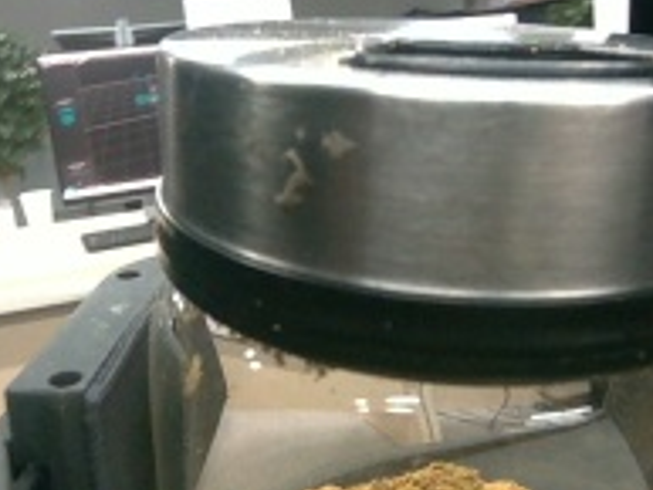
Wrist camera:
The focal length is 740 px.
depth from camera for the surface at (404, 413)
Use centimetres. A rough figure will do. 6
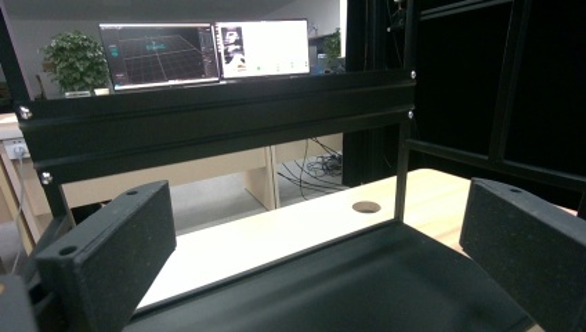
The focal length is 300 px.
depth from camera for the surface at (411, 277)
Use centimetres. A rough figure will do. 29
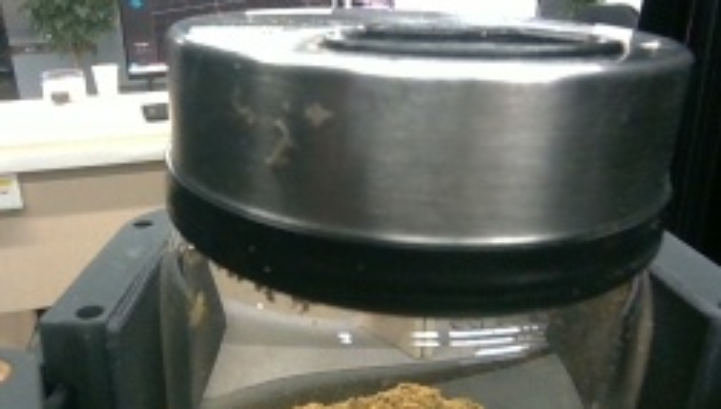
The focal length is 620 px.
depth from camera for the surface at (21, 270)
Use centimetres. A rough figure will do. 135
